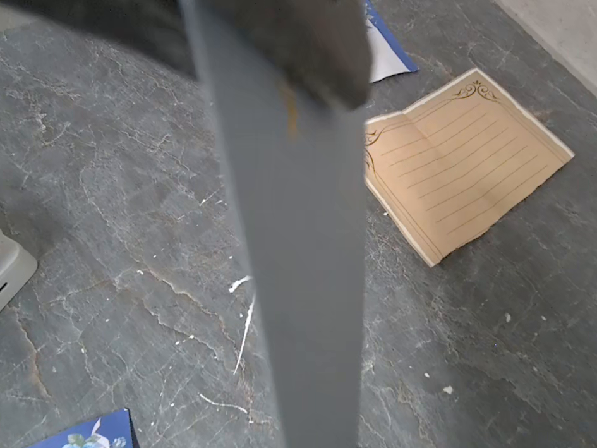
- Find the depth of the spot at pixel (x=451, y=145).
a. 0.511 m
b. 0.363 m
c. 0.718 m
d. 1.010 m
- b.
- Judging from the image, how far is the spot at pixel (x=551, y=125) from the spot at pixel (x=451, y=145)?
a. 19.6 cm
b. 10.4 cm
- b.
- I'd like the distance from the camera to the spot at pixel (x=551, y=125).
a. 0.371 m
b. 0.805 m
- a.
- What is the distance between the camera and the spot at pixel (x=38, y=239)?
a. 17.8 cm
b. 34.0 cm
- b.
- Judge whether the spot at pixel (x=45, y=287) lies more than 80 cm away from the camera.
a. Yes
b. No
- b.
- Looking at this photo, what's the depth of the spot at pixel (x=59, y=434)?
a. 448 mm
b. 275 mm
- b.
